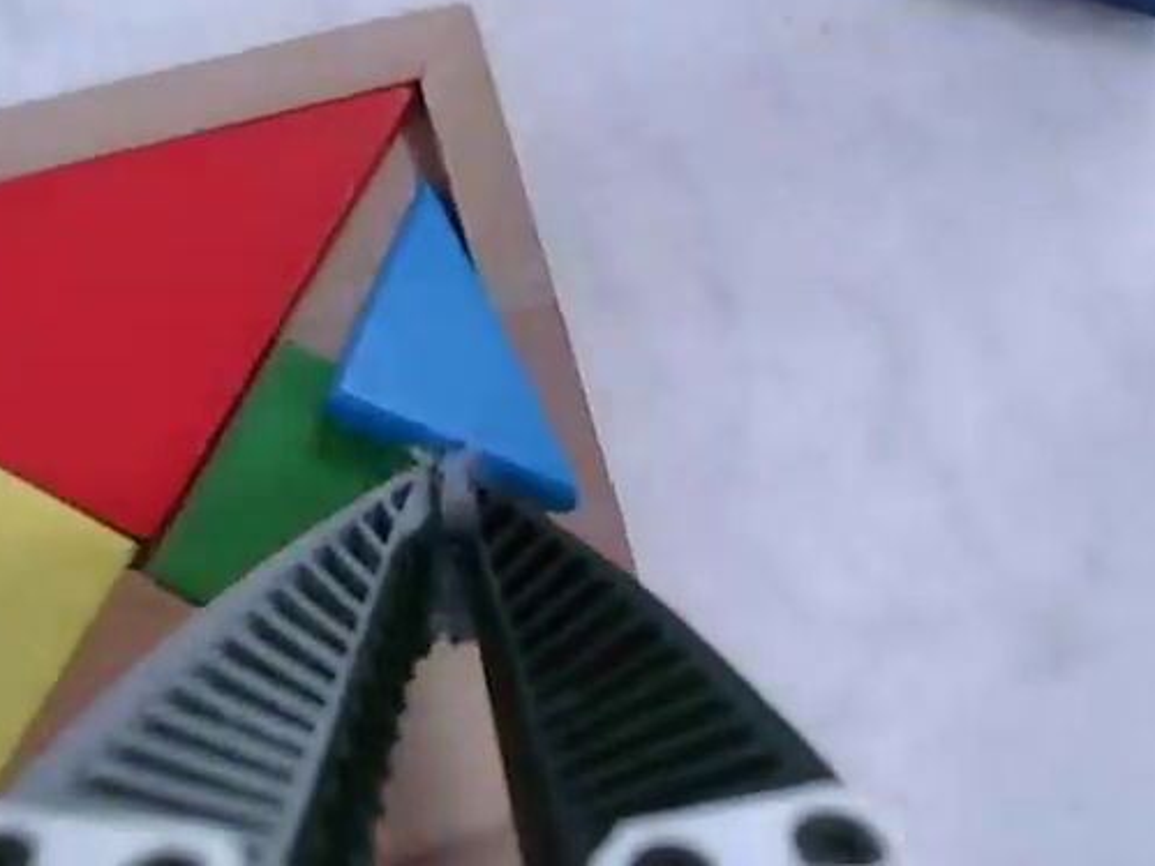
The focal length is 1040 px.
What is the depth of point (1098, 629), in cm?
15.3
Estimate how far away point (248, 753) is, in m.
0.084
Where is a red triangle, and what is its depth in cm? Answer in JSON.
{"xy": [72, 317], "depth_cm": 13.0}
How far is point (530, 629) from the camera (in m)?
0.100
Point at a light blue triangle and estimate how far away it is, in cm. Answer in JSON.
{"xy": [433, 375], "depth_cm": 13.0}
